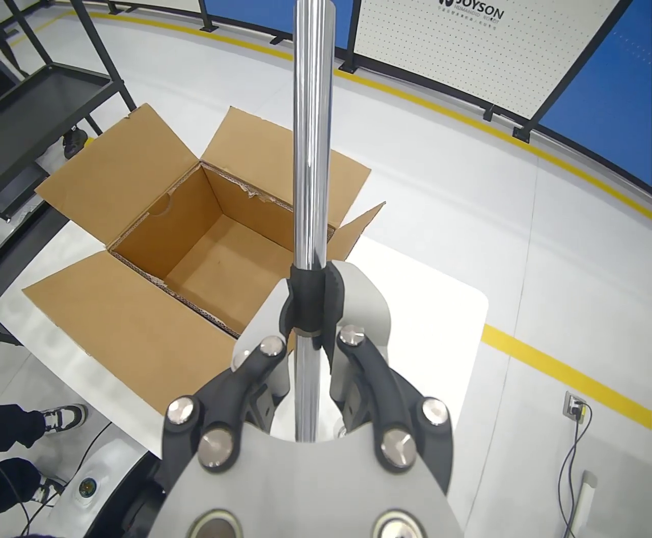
I'd like to know how much farther the surface at (184, 77) is than the polished metal rod at (310, 152) from where the camera is.
1.68 meters

What is the direct line distance between the polished metal rod at (310, 152) and the surface at (153, 31)?
3.29 meters

how far away is the surface at (489, 440) from the camera in this shot
0.98 meters

Is the surface at (153, 31) nearer to the point the photo was taken from than the surface at (286, 95)?
No

Is it the case that the surface at (513, 216) is closer to the camera than the surface at (499, 103)?
Yes

Checking: how far is the surface at (536, 135) from my camera right now?
1.80 meters

